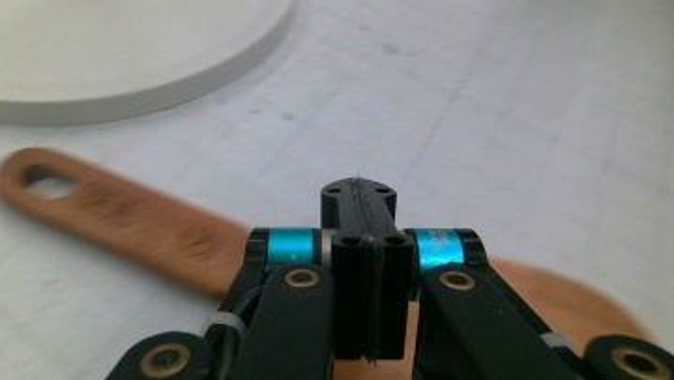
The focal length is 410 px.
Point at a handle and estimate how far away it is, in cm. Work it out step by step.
Pixel: (169, 236)
Edge pixels: (105, 247), (133, 183)
Apparent size = √((133 - 105)² + (247 - 183)²) = 70 px
Actual size ≈ 2.3 cm
Depth = focal length · actual size / apparent size = 410 · 2.3 / 70 = 13.5 cm
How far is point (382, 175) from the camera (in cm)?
15.9
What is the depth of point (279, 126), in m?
0.169
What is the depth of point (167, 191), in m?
0.146
